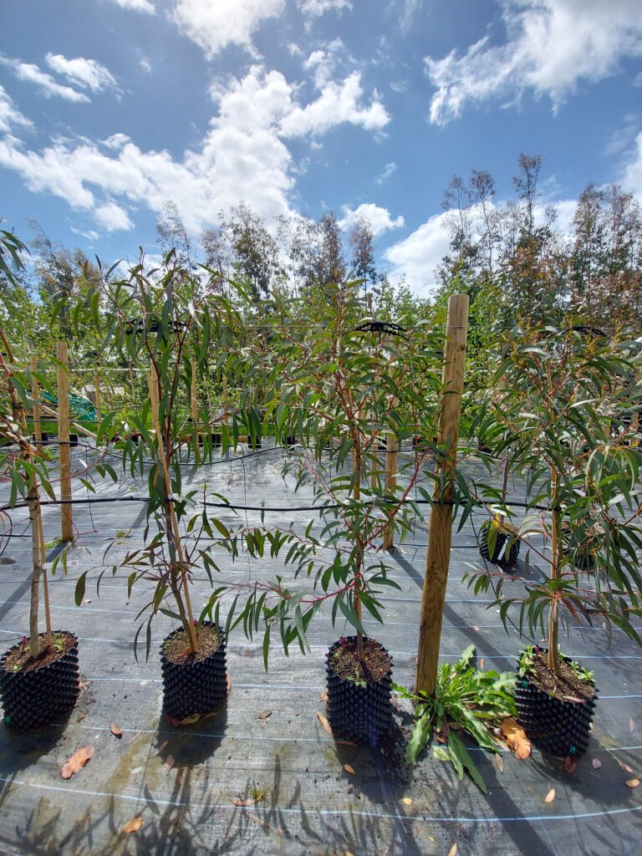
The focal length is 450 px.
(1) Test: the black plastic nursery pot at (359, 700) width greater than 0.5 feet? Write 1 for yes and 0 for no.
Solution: 1
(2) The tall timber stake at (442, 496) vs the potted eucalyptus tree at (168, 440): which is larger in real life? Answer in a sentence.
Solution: It'd be the potted eucalyptus tree.
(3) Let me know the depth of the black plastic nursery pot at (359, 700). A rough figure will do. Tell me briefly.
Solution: Close to 5 feet.
